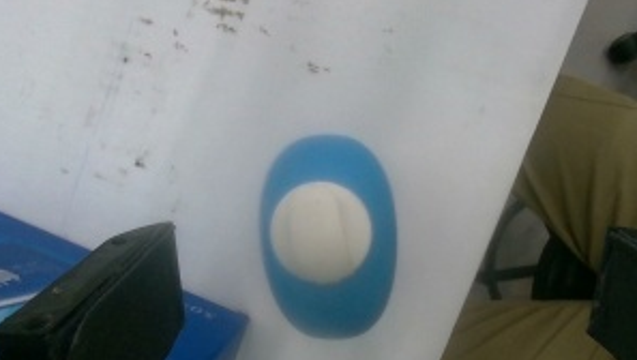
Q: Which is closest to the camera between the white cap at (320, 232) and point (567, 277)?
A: white cap at (320, 232)
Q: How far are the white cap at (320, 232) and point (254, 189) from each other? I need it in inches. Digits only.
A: 8.1
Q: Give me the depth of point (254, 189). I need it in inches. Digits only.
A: 13.4
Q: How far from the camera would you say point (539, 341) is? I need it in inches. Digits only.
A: 18.3
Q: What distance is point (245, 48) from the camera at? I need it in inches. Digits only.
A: 13.5
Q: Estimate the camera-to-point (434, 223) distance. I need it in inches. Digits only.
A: 13.0
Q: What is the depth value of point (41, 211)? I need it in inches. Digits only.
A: 14.0
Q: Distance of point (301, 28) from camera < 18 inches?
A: yes
